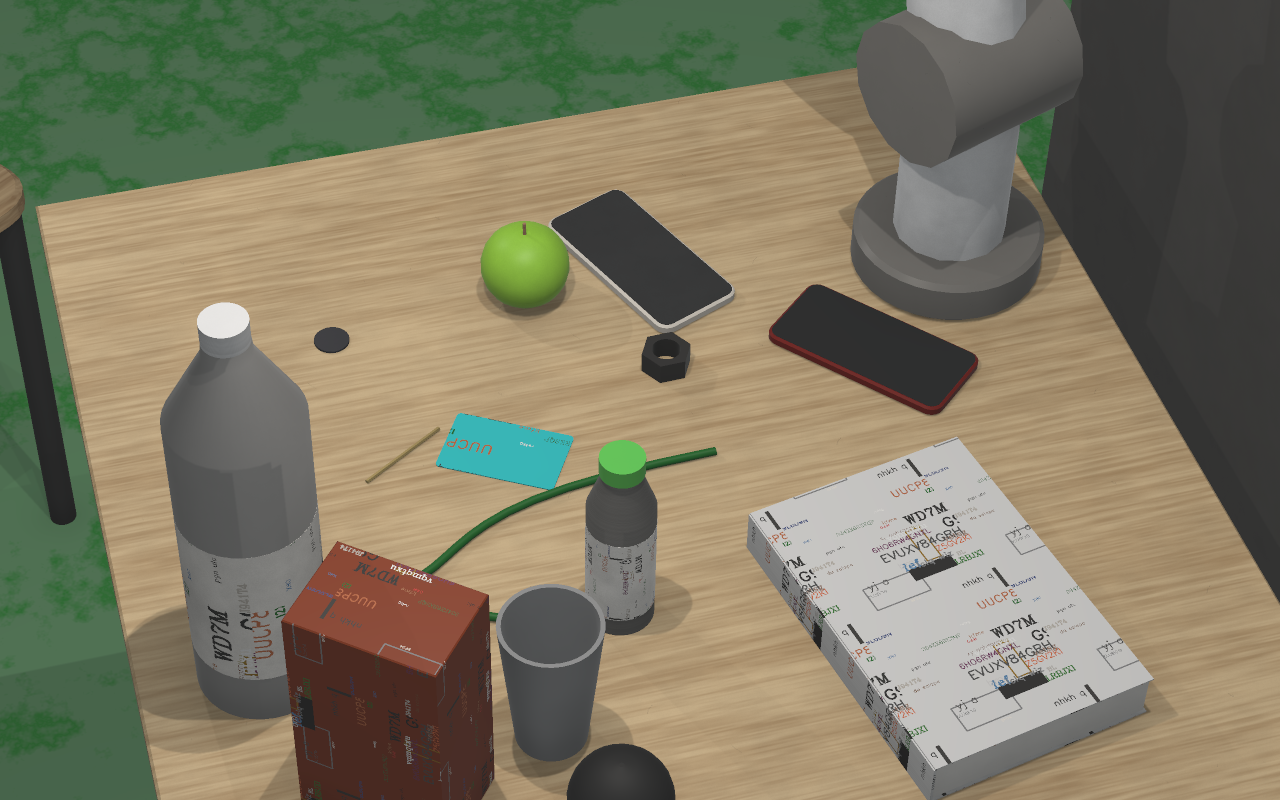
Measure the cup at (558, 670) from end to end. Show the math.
Real size: about 11.5 cm
Endpoints: (543, 584), (573, 755)
Size in the image = sqrt((573 - 543)^2 + (755 - 584)^2) = 174 px
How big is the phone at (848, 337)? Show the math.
Real size: about 14.3 cm
Endpoints: (787, 309), (960, 388)
Size in the image = sqrt((960 - 787)^2 + (388 - 309)^2) = 190 px
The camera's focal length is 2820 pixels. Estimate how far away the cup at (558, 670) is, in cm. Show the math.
Distance from the camera = focal length * real size / size in the image = 2820 * 11.5 / 174 = 186.4 cm
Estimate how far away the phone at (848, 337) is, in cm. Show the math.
Distance from the camera = focal length * real size / size in the image = 2820 * 14.3 / 190 = 212.2 cm
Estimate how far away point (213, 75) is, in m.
3.572
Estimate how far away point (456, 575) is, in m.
1.898
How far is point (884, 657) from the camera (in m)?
1.811
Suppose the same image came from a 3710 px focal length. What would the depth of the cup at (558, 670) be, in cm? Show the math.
Distance from the camera = focal length * real size / size in the image = 3710 * 11.5 / 174 = 245.2 cm
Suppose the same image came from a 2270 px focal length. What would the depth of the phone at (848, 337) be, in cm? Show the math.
Distance from the camera = focal length * real size / size in the image = 2270 * 14.3 / 190 = 170.8 cm
